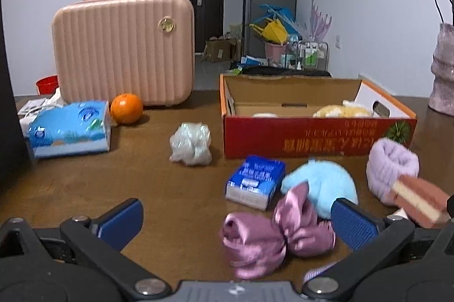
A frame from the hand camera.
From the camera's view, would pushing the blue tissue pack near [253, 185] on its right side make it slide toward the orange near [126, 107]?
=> Yes.
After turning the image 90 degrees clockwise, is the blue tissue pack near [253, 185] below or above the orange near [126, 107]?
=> Below.
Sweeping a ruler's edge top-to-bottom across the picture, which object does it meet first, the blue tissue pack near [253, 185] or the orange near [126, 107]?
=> The orange.
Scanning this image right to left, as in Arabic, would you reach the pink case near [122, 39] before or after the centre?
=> After.
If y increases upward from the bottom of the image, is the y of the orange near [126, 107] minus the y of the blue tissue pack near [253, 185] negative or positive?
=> Positive.
